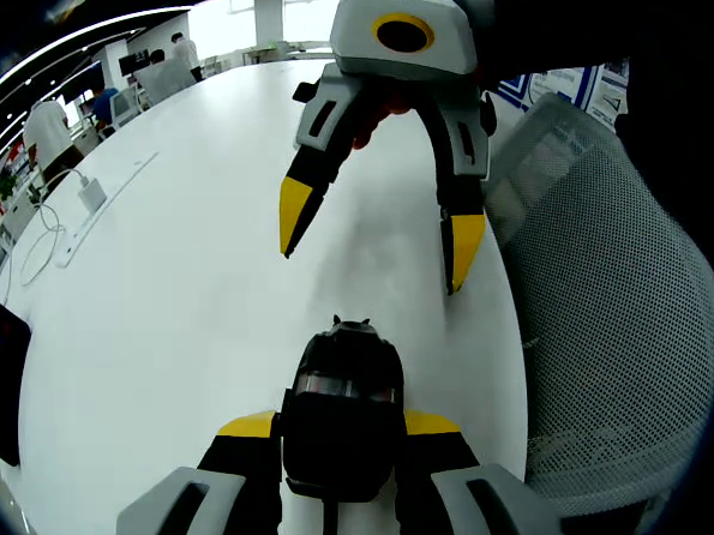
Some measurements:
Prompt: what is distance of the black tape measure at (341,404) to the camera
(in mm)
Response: About 78 millimetres.

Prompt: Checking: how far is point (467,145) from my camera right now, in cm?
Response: Somewhere near 12.5 centimetres.

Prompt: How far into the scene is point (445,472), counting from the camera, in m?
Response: That's 0.052 metres.

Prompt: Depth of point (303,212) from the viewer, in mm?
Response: Maybe 150 millimetres.

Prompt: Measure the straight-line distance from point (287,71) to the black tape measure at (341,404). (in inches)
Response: It comes to 51.2 inches.

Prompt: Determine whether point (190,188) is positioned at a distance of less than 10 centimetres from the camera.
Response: no

